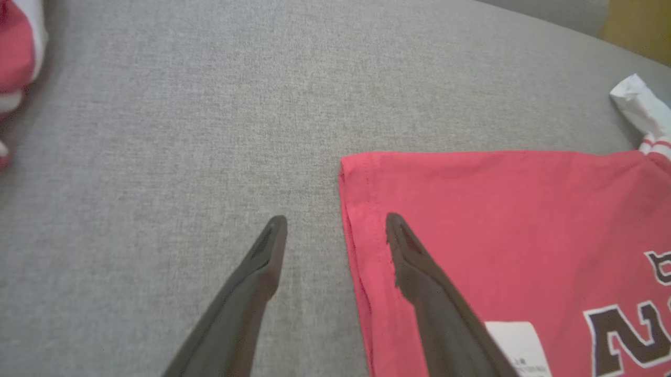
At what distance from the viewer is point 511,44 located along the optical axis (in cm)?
22.0

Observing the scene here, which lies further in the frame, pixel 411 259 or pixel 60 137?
pixel 60 137

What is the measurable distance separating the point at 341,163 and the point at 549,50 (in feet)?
0.83

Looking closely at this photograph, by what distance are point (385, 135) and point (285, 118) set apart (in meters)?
0.06

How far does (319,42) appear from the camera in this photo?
0.556 feet

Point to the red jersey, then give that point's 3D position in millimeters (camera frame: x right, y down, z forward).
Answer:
[498, 209], at (100, 6, 155)

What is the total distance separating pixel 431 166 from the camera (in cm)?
15.4

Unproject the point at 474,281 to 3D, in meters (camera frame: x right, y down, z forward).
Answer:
(0.076, 0.045, 0.138)

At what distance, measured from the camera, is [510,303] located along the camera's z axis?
13.8cm

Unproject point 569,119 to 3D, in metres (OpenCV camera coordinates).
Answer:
(0.190, -0.065, 0.200)

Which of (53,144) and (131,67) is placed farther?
(131,67)

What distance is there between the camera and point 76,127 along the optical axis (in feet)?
0.40

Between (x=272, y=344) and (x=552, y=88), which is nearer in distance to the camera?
(x=272, y=344)

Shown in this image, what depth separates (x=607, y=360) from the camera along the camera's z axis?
0.451 feet

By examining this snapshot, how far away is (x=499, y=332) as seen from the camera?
0.13 m

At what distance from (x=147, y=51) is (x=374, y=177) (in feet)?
0.49

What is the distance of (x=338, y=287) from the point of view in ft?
0.41

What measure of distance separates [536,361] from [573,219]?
0.316ft
